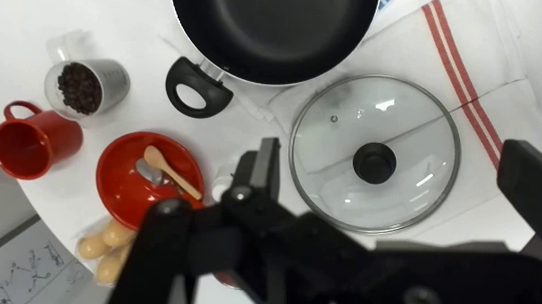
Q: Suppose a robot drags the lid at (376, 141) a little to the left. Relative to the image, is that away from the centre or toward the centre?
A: toward the centre
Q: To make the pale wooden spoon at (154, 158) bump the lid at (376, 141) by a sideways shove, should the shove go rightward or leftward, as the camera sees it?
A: rightward
